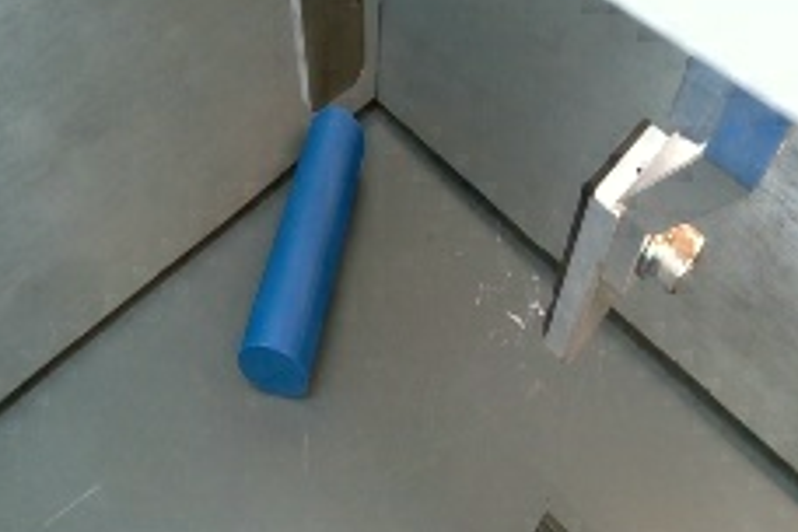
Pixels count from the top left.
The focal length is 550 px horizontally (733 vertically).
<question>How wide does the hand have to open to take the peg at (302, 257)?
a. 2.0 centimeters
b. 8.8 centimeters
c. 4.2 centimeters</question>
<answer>c. 4.2 centimeters</answer>
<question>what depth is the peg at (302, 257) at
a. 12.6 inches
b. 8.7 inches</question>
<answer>a. 12.6 inches</answer>
